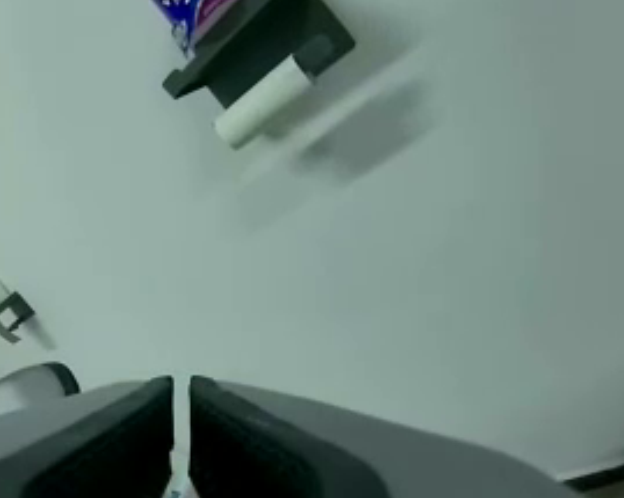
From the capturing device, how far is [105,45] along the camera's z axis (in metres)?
0.374

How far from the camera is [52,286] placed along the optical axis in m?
0.750

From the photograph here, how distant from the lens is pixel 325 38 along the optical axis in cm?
28.5

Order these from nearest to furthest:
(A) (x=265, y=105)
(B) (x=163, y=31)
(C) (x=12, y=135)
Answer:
1. (A) (x=265, y=105)
2. (B) (x=163, y=31)
3. (C) (x=12, y=135)

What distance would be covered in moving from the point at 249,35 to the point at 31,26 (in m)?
0.408

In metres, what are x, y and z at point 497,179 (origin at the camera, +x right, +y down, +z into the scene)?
(0.210, -0.072, 0.396)

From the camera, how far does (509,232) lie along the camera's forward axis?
42.8 centimetres

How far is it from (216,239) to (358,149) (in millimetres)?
253

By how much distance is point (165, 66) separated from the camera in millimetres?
383

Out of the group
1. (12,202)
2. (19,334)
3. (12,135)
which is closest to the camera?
(12,135)

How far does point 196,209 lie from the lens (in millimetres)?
504

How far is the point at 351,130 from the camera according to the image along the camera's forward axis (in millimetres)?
397

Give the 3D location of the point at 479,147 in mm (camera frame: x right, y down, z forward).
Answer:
(185, -104, 381)

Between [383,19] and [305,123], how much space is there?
0.143 m

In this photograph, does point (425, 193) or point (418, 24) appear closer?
point (418, 24)

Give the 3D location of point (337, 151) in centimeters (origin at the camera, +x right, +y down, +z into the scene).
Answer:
(3.3, -11.3, 41.5)

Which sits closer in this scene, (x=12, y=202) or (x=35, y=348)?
(x=12, y=202)

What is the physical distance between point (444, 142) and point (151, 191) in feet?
1.348

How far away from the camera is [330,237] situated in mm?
483

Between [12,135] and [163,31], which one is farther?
[12,135]

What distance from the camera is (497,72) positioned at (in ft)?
1.099

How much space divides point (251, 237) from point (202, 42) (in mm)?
291

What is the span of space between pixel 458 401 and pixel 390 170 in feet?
1.418
